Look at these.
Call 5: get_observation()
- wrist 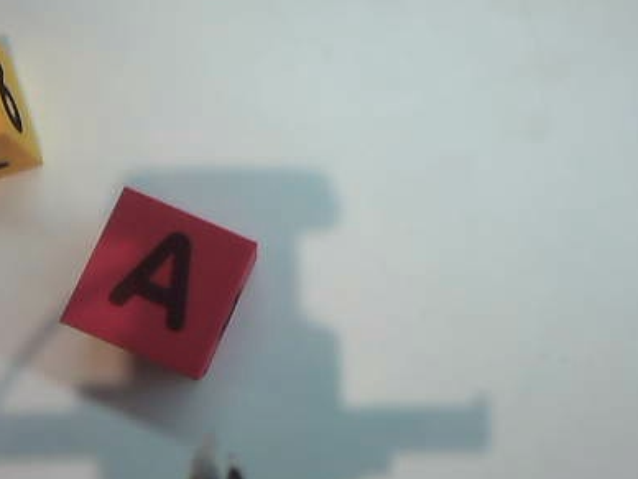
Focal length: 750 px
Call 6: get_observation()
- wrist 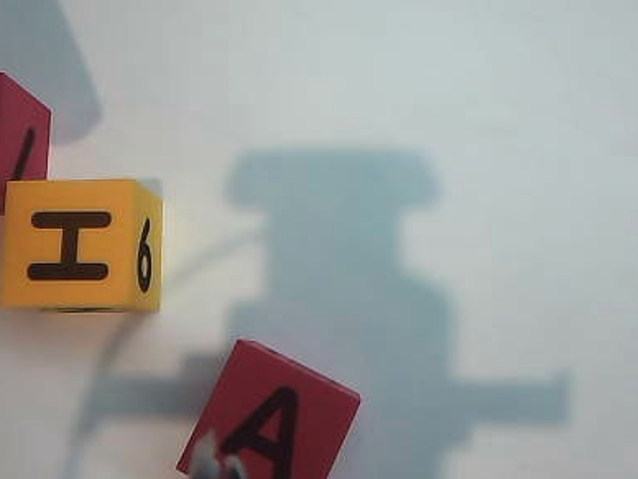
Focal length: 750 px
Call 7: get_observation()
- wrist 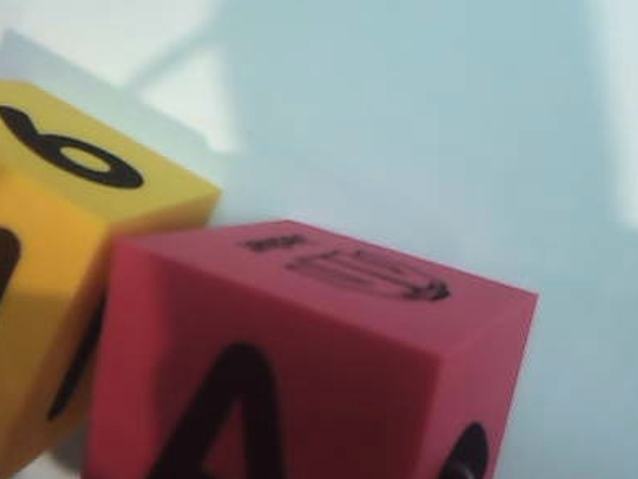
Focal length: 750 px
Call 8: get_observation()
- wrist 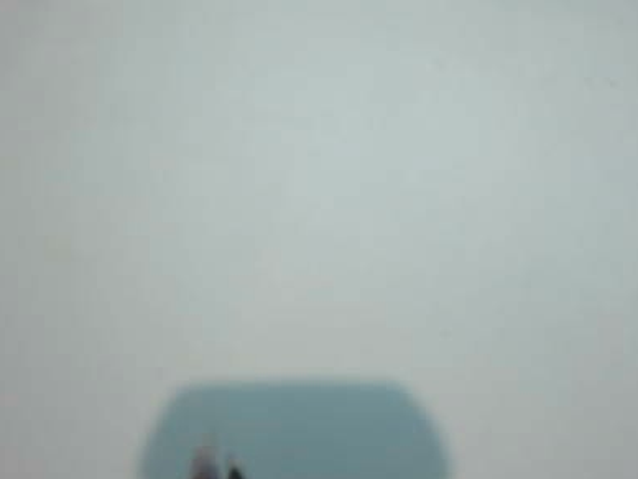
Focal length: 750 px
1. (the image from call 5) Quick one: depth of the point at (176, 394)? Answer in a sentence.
The camera is separated from the point at (176, 394) by 0.299 metres.
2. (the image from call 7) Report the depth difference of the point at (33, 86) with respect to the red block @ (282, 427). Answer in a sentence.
Compared with the red block @ (282, 427), the point at (33, 86) is farther from the lens by 0.059 metres.
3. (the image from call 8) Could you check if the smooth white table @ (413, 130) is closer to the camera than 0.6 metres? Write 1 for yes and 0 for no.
1
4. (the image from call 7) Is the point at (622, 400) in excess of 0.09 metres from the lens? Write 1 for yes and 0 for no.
1
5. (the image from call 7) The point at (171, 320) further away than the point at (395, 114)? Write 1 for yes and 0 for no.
0
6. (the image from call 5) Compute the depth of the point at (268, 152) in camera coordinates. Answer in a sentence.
The camera sees the point at (268, 152) at a depth of 0.318 metres.
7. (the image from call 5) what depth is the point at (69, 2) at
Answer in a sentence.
In camera coordinates, the point at (69, 2) has a depth of 0.320 metres.
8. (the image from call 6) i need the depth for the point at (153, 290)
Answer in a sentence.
Along the camera's viewing axis, the point at (153, 290) is 0.319 metres out.
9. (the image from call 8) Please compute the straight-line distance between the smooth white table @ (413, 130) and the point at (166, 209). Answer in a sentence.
The actual distance between the smooth white table @ (413, 130) and the point at (166, 209) is close to 0.090 metres.
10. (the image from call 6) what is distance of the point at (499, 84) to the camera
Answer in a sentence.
The distance between the lens and the point at (499, 84) is 0.340 metres.
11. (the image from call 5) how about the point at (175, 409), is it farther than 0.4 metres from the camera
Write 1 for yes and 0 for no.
0
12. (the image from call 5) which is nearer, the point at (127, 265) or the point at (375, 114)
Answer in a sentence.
Looking at the point at (127, 265) and the point at (375, 114), the camera sits closer to the point at (127, 265).
